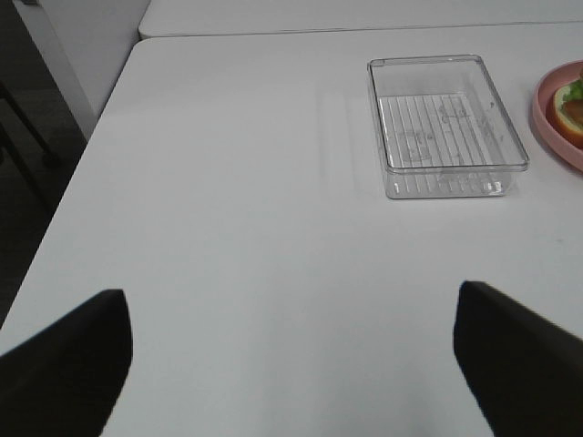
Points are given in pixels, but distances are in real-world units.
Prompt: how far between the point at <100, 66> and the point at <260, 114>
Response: Around 22.6 centimeters.

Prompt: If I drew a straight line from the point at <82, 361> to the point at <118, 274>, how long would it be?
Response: Around 34.9 centimeters.

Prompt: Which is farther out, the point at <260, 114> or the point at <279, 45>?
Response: The point at <279, 45>.

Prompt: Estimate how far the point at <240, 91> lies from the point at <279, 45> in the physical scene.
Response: Around 12.2 centimeters.

